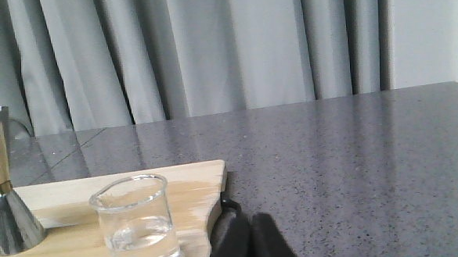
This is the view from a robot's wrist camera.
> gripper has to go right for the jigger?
no
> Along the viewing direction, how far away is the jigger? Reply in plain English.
Seen from the camera, the jigger lies at a depth of 317 millimetres.
